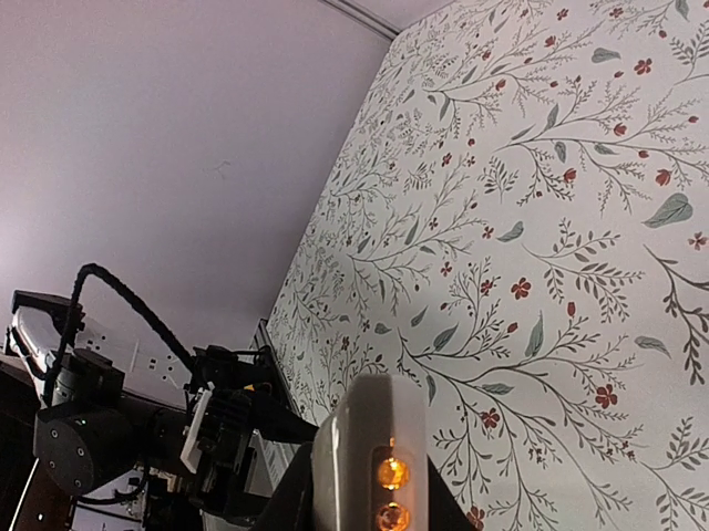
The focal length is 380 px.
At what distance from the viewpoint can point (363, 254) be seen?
1.644ft

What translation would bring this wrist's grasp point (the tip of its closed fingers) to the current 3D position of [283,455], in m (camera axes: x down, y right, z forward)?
(0.228, -0.109, 0.408)

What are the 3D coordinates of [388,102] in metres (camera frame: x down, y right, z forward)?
(-0.283, 0.056, 0.619)

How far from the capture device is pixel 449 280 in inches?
13.17

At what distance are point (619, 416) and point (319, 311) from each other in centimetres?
44.9

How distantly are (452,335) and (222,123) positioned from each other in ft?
2.086

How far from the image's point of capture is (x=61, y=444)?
0.182m

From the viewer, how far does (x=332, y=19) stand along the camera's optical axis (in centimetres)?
73.1

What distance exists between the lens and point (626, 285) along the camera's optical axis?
184 millimetres

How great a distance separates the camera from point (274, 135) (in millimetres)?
750

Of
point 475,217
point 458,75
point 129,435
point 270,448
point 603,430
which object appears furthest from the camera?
point 270,448

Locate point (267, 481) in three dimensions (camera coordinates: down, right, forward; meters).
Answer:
(0.343, -0.140, 0.518)

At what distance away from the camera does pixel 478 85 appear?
1.288ft

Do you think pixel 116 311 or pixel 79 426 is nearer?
pixel 79 426

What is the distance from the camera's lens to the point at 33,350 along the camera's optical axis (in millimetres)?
288

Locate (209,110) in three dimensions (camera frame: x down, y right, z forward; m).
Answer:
(-0.313, -0.298, 0.687)

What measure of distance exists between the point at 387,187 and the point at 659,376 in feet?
1.355

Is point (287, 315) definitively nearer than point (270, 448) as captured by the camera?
No

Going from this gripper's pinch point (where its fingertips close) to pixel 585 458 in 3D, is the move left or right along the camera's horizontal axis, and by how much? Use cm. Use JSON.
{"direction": "right", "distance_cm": 12.9}

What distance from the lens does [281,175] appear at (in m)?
0.775

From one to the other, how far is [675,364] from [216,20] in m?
0.879

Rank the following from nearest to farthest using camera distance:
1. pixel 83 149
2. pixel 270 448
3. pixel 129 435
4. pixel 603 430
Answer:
1. pixel 603 430
2. pixel 129 435
3. pixel 270 448
4. pixel 83 149

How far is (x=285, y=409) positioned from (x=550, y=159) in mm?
294

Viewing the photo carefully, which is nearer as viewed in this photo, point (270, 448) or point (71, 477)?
point (71, 477)

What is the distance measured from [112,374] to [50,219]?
1.847 feet

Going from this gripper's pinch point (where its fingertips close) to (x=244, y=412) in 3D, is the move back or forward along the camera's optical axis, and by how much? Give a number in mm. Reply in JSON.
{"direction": "forward", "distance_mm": 109}

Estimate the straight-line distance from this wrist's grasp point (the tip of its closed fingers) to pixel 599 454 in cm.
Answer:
16.0
